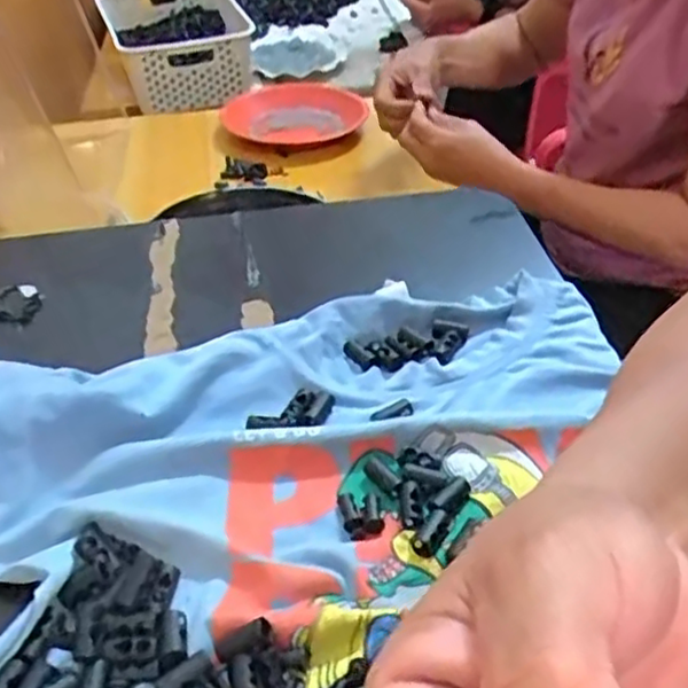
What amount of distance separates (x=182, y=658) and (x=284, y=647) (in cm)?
3.3

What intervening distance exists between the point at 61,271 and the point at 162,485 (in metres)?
0.200

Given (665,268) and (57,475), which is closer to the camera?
(57,475)

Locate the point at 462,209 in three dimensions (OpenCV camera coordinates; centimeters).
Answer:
(7.4, -8.3, 47.7)

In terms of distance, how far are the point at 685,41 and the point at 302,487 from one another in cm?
63.5

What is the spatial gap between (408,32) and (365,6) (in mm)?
254

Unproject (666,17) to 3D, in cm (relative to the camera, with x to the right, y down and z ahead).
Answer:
(31.4, -31.7, 74.6)

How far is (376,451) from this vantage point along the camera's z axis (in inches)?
12.70

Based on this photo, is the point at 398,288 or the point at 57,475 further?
the point at 398,288

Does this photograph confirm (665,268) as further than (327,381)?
Yes

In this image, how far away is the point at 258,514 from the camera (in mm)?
304

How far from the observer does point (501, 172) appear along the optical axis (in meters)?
0.819

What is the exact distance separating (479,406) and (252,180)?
66.3 cm

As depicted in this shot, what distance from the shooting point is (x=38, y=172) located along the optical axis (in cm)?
100.8

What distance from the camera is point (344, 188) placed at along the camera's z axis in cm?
95.0

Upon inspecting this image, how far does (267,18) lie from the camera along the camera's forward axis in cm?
149.2

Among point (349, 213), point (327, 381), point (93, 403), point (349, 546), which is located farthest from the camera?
point (349, 213)

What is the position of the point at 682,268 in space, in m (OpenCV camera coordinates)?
(0.372, -0.083, 0.837)

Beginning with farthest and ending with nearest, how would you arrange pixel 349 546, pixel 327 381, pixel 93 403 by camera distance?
1. pixel 327 381
2. pixel 93 403
3. pixel 349 546

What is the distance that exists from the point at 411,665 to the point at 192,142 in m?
1.009

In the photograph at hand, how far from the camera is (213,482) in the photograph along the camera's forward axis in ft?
1.042

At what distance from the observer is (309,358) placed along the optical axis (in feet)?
1.194

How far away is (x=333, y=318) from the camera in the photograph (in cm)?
38.3
